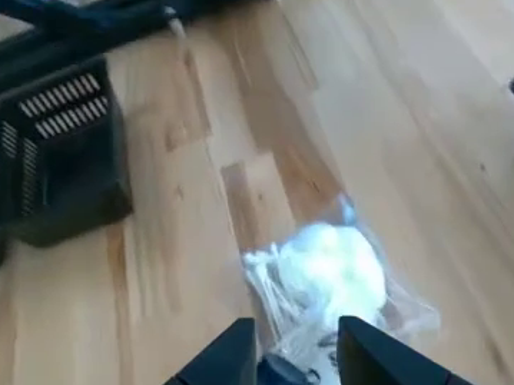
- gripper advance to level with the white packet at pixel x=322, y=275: 6 in
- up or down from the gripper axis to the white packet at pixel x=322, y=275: down
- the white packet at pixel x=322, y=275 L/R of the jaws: right
